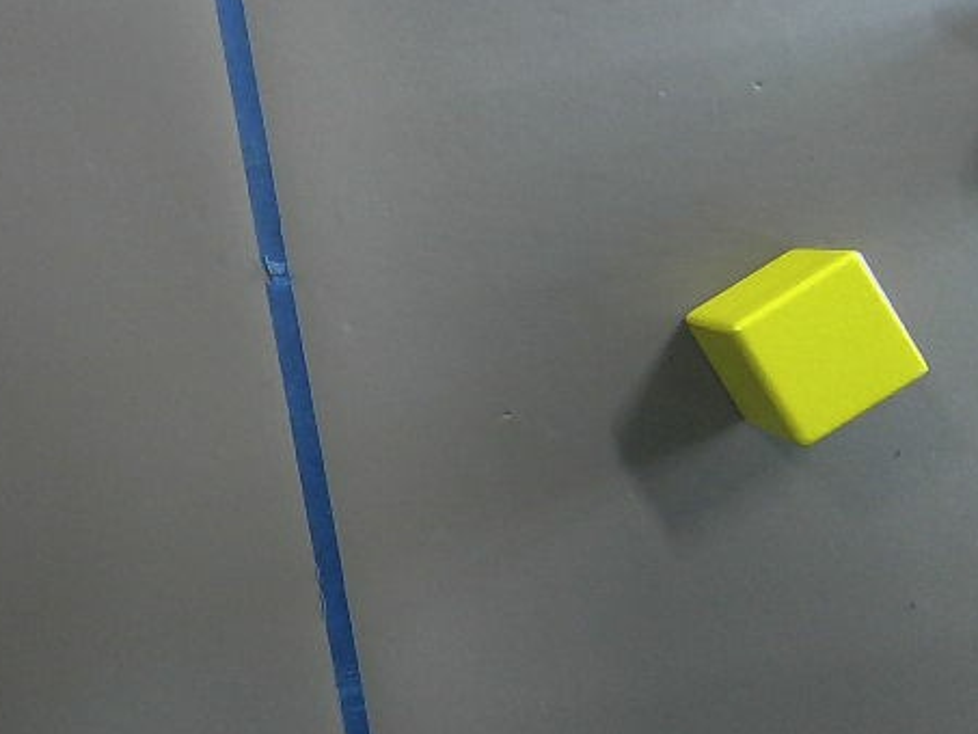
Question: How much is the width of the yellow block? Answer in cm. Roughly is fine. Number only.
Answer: 6

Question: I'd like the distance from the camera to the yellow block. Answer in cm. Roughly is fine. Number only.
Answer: 33

